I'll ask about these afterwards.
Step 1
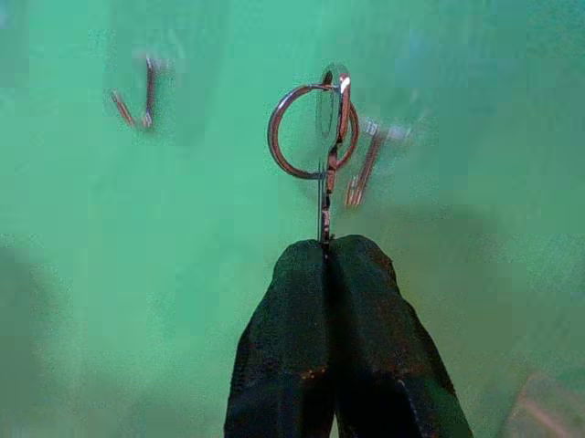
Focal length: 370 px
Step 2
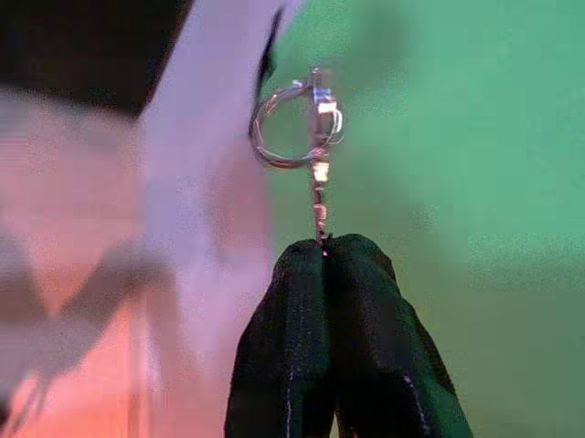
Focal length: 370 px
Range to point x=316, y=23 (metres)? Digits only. 0.297
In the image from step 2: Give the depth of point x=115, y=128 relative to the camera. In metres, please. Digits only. 0.825
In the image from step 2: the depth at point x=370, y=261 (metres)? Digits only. 0.082
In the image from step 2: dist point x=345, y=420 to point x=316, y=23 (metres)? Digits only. 0.301
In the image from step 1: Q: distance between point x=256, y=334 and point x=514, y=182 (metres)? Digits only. 0.085
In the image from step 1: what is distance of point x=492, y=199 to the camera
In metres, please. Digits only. 0.108
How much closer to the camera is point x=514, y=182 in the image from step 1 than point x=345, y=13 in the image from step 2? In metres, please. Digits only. 0.162
